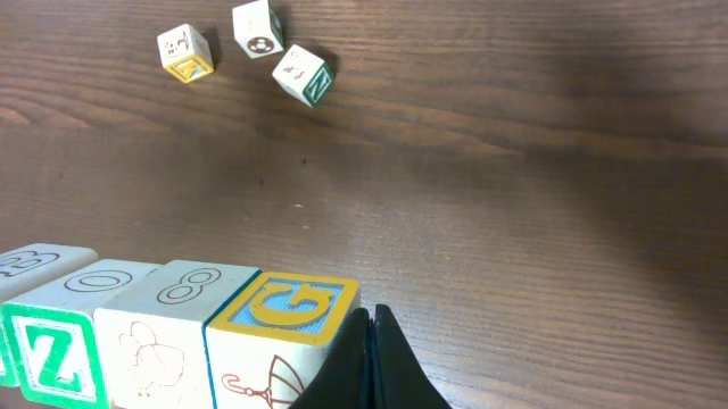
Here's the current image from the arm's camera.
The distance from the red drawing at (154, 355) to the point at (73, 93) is thirty-seven centimetres.
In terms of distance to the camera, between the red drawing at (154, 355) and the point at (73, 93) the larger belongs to the point at (73, 93).
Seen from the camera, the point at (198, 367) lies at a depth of eight centimetres.
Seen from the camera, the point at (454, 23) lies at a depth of twenty-nine centimetres.
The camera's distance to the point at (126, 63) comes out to thirty-four centimetres.
